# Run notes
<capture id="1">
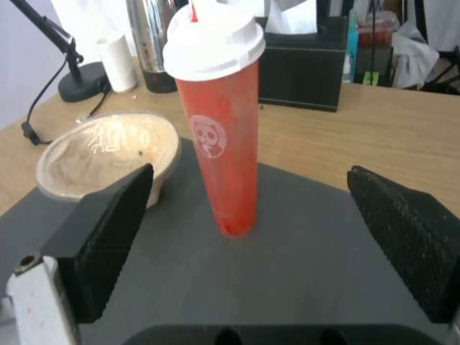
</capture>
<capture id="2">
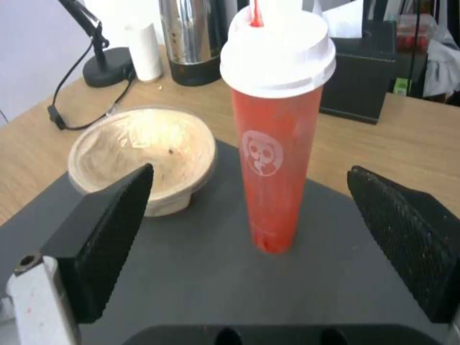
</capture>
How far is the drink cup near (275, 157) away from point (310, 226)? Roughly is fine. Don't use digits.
fourteen centimetres
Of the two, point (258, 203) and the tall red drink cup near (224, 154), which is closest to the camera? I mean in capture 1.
the tall red drink cup near (224, 154)
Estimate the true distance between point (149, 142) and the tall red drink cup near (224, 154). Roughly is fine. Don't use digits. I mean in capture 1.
twenty centimetres
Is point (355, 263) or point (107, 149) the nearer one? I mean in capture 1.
point (355, 263)
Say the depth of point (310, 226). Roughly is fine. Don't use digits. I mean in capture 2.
thirty centimetres
